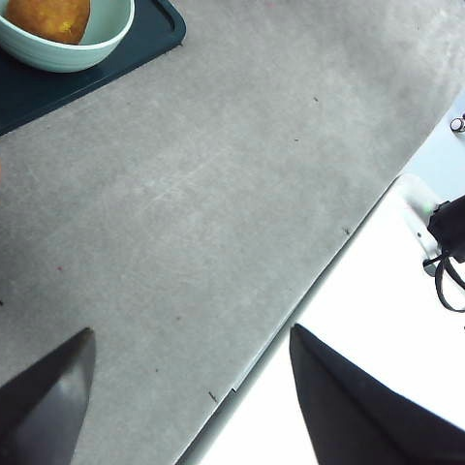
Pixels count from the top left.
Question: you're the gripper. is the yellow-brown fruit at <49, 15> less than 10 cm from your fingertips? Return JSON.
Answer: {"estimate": false}

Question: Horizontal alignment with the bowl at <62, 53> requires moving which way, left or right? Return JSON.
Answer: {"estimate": "left"}

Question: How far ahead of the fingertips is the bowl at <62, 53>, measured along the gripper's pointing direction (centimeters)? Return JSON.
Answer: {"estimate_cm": 23.6}

